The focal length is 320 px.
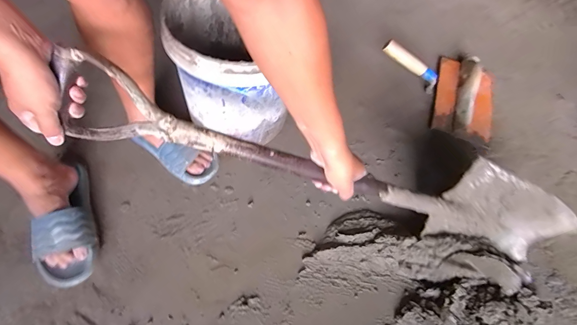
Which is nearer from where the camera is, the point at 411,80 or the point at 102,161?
the point at 102,161

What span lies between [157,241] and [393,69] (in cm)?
95.4

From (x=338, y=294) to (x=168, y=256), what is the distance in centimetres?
35.4

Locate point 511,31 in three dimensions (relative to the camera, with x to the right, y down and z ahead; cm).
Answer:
(85.1, -50.4, 127.5)

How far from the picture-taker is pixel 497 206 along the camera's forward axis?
0.678 metres

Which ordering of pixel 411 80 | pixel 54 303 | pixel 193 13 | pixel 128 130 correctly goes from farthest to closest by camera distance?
pixel 411 80
pixel 193 13
pixel 54 303
pixel 128 130

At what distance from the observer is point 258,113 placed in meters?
0.673

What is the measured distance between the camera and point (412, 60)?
903 millimetres

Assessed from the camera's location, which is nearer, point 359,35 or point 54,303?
point 54,303

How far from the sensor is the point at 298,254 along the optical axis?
0.692 meters

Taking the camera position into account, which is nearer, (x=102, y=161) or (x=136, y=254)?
(x=136, y=254)

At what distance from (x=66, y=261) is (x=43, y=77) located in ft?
1.313

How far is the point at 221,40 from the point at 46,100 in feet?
1.622

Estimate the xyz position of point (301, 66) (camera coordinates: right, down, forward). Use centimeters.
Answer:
(1.4, -11.2, 37.2)

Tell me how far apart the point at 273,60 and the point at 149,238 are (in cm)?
48.1

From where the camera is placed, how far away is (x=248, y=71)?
1.769ft

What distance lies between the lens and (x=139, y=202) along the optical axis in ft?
2.272

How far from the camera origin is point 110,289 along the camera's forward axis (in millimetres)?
608

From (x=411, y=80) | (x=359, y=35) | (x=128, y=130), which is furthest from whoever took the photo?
(x=359, y=35)

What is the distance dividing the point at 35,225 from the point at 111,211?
132 mm

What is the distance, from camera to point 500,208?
2.231 feet

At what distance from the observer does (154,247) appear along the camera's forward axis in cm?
65.1

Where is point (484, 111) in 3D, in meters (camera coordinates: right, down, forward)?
(0.557, -0.147, 0.952)
